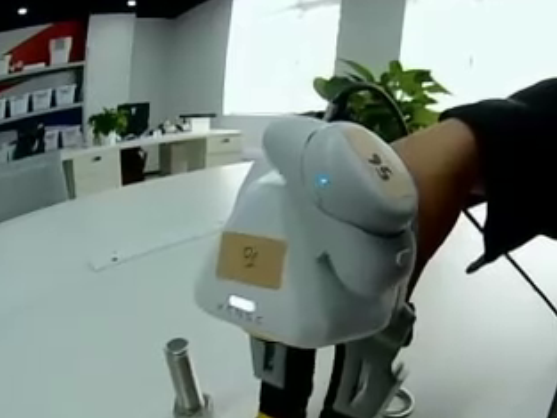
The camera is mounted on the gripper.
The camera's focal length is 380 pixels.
The actual distance between point column 467, row 40 and point column 460, row 15 is close to 0.22m.
The image puts point column 248, row 141 at a depth of 4.22m.
The distance from the camera to point column 504, row 411 comes out to 0.23m.
Looking through the camera, point column 460, row 15 is about 2.35m away.
Checking point column 467, row 40 against point column 518, row 306, the farther from the camera turns out to be point column 467, row 40.
Along the camera's viewing axis, point column 413, row 319 is 0.16m out.
